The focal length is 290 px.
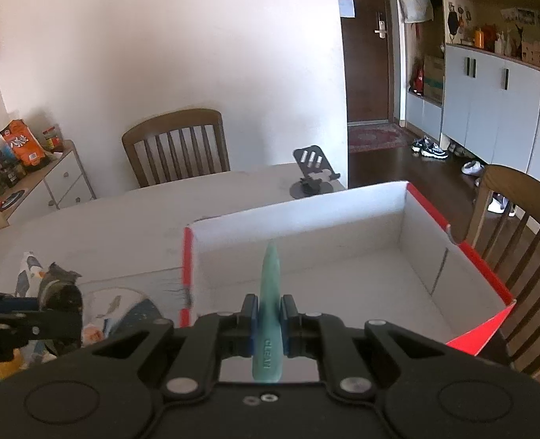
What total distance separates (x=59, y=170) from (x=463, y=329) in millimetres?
1382

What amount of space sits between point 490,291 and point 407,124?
295.1 centimetres

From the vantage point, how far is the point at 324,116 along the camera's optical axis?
125.5 cm

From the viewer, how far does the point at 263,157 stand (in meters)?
1.336

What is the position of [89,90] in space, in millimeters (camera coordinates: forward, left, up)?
(1022, 781, 571)

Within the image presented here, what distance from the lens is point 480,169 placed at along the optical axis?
5.921 ft

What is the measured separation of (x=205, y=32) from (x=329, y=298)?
1.103 meters

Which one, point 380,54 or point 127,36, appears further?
point 380,54

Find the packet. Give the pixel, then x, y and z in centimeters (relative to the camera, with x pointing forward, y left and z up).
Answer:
(59,298), at (14.7, 13.3, -4.8)

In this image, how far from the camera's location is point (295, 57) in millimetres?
1088

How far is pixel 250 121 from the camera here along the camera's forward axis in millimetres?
1233

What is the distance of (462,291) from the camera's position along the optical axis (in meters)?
0.252

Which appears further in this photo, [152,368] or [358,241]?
[358,241]

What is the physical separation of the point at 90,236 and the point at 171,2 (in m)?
0.956

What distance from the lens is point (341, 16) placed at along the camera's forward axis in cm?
222.7

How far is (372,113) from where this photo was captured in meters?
2.833

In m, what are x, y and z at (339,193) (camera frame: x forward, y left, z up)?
(0.336, -0.080, 0.031)

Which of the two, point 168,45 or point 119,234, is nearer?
point 119,234

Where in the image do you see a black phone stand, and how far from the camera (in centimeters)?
[313, 178], 49.5 centimeters
